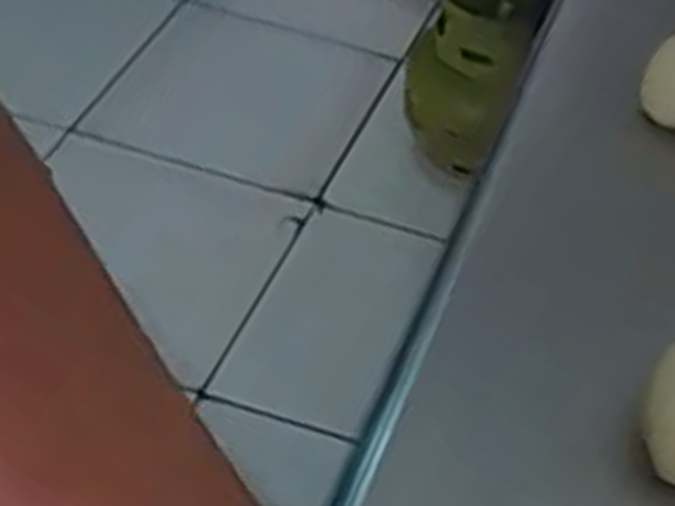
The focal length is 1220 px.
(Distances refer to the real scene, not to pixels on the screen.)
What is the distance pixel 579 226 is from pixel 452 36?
3.838 ft

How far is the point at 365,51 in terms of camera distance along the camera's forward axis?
2338mm

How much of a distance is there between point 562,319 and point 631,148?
162mm

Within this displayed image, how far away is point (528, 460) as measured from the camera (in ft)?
2.757

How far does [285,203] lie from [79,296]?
64.68 inches

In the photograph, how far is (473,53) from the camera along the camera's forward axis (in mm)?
1834

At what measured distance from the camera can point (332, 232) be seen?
1.926m

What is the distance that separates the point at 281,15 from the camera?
2.430 metres

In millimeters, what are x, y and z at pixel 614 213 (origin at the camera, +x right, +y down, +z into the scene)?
(160, -23, 699)

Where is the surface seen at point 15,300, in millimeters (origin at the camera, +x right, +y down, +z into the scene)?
(-80, 12, 322)

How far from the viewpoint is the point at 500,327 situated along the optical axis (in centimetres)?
82.7

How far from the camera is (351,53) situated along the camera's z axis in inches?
92.54

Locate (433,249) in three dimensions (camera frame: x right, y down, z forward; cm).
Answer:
(14.6, -0.5, 186.1)

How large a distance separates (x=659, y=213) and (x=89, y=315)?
1.376ft

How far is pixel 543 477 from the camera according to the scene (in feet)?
2.745

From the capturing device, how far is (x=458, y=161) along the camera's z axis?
1933mm

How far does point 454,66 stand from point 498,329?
1.107 meters
